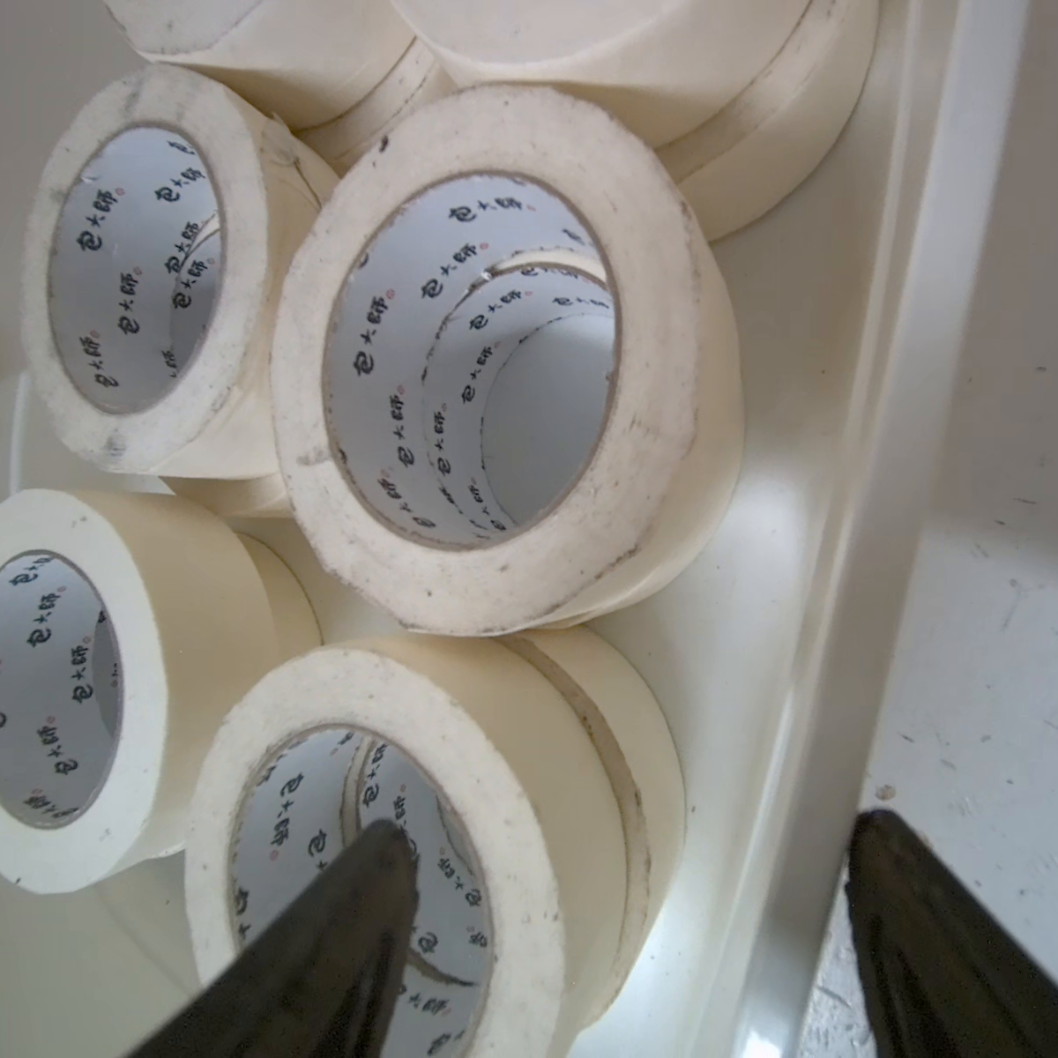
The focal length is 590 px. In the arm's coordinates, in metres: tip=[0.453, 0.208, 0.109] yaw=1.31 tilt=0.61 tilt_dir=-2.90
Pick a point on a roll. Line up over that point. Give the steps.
Roll: at (402, 732)
Going straight down, the gripper lands at: (719, 730)
Error right in the picture ≈ -0.051 m
Error up in the picture ≈ 0.013 m
Picture right, in the arm's axes = (cos(yaw), sin(yaw)) = (cos(1.31), sin(1.31)) = (0.258, 0.966)
Picture up, in the arm's axes = (-sin(yaw), cos(yaw)) = (-0.966, 0.258)
Move = error right × picture right + error up × picture up = -0.051 × (0.258, 0.966) + 0.013 × (-0.966, 0.258) = (-0.026, -0.046) m
Goal = tip + move = (0.453, 0.208) + (-0.026, -0.046) = (0.427, 0.162) m
Distance to move = √((-0.026)² + (-0.046)²) = 0.053 m
Lined up already (within 0.02 m)? 0.053 ≥ 0.02, so no
